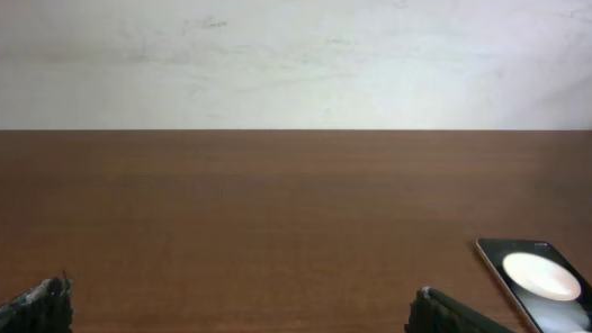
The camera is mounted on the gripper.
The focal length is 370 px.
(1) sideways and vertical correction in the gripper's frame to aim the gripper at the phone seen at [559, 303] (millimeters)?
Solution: It's 262 millimeters right and 156 millimeters down.
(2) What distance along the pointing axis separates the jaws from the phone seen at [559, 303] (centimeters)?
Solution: Approx. 15.5 centimeters.
